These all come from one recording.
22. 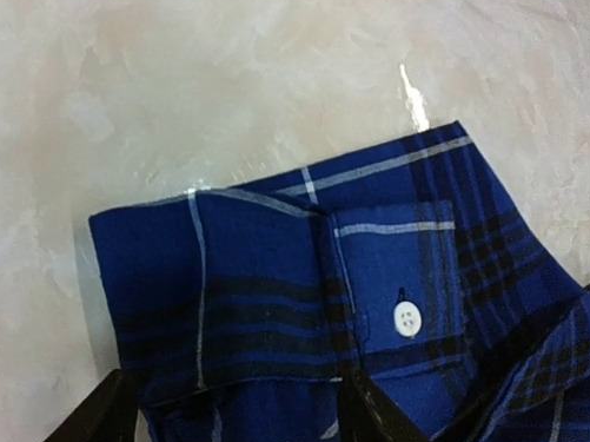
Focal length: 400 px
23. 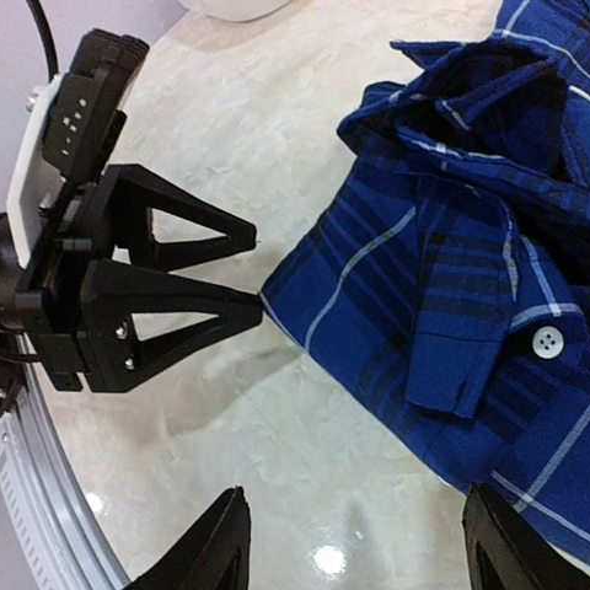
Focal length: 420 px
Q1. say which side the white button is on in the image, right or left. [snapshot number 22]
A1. Right.

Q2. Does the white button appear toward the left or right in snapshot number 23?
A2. Right.

